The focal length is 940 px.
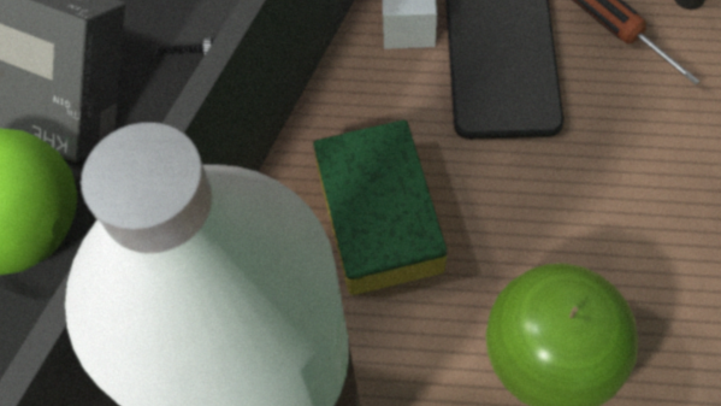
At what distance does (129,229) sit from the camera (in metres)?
0.23

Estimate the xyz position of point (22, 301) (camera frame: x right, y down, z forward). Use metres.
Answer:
(-0.197, 0.057, 0.554)

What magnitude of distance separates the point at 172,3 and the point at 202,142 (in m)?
0.19

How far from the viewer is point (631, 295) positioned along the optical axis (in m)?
0.54

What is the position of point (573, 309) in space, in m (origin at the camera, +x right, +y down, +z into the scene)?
(0.103, 0.051, 0.455)

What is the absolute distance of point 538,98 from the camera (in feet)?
1.95

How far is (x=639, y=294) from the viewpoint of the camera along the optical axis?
54.3 cm

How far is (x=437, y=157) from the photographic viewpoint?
0.59 metres

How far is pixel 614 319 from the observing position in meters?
0.47

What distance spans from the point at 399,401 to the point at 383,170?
132mm

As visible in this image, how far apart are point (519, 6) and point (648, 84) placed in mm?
100

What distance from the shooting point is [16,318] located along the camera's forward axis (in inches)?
21.66

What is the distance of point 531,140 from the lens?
59.0cm
